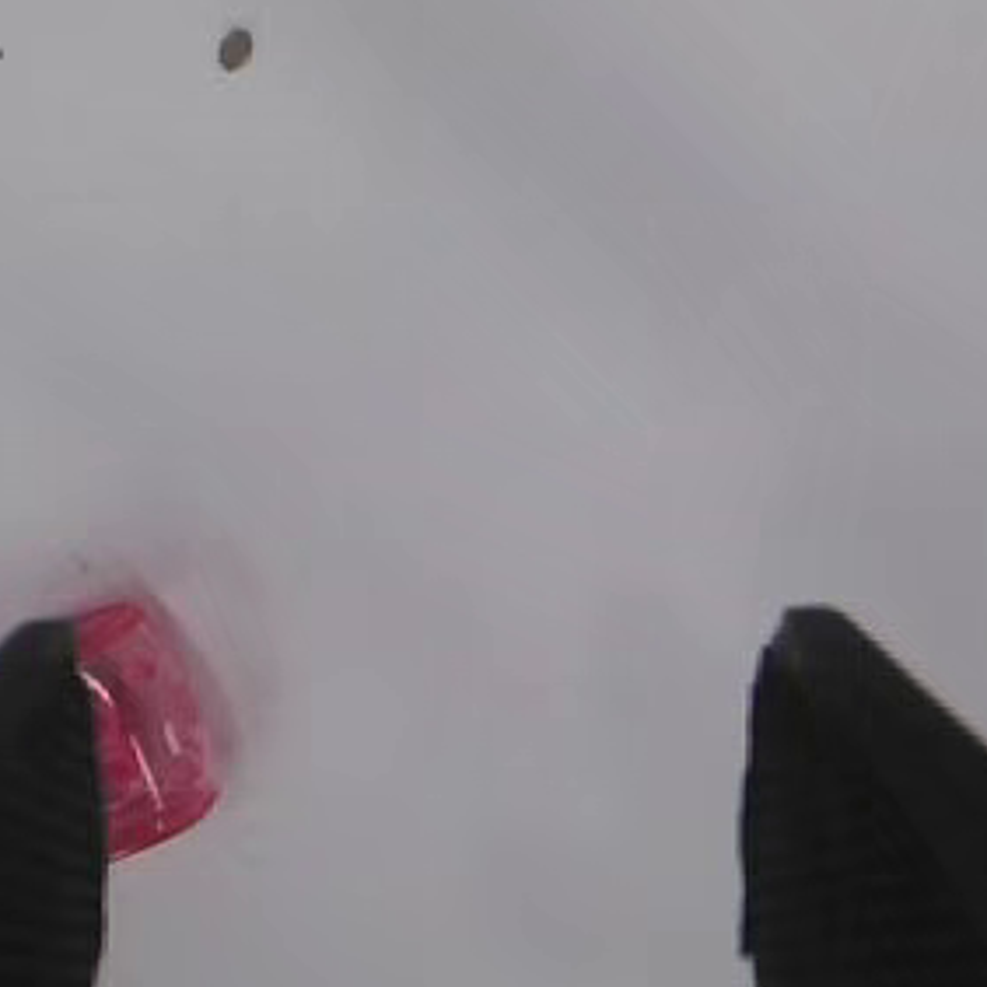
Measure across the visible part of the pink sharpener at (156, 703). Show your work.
True size: about 4.0 cm
Endpoints: (138, 588), (177, 834)
Size in pixels = sqrt((177 - 138)^2 + (834 - 588)^2) = 249 px
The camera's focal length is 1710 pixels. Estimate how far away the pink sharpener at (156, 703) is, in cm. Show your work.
Distance = focal length * true size / size in pixels = 1710 * 4.0 / 249 = 27.5 cm
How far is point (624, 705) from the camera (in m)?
0.289
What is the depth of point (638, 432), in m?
0.283
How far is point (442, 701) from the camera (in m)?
0.288
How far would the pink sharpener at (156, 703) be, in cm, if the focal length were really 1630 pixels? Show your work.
Distance = focal length * true size / size in pixels = 1630 * 4.0 / 249 = 26.2 cm
